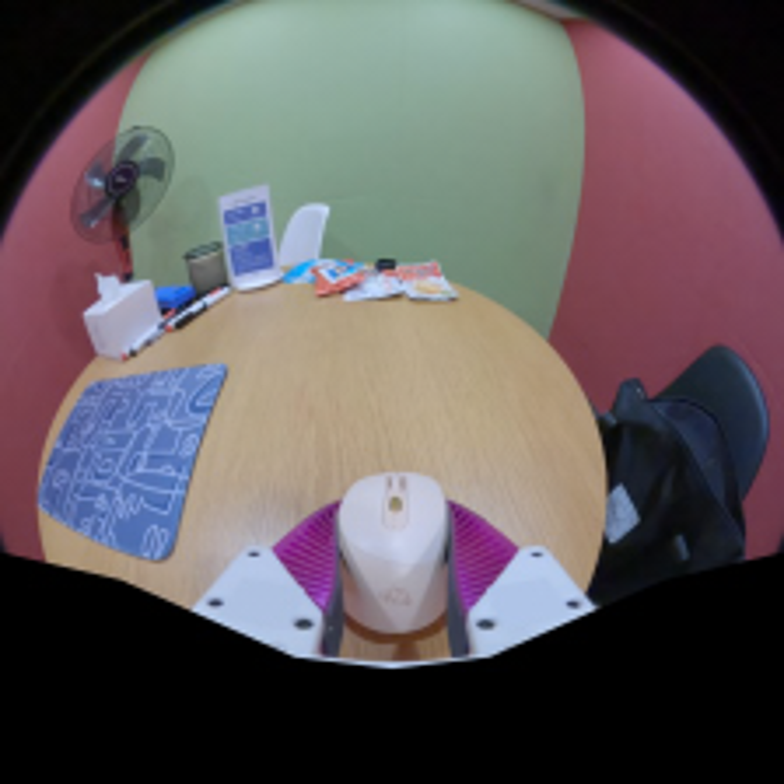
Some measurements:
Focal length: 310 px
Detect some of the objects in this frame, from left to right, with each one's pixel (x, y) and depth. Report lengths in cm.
1. marker pen: [148, 337]; 37.9 cm
2. dark cylindrical pen holder: [208, 271]; 48.5 cm
3. marker pen: [211, 299]; 47.5 cm
4. white sign stand: [246, 215]; 44.3 cm
5. white chair: [302, 239]; 88.2 cm
6. snack packet: [330, 278]; 48.9 cm
7. snack packet: [372, 285]; 50.6 cm
8. snack packet: [428, 288]; 50.4 cm

